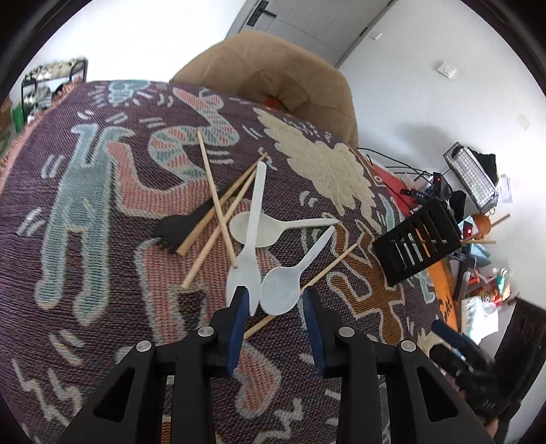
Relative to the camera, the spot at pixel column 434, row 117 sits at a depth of 26 inches.
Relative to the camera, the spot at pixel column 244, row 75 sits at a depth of 17 inches.
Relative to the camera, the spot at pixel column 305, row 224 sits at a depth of 9 inches.
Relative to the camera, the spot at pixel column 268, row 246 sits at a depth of 7 inches.
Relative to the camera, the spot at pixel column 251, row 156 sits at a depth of 10 inches.
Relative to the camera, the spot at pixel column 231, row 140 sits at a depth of 10 inches.
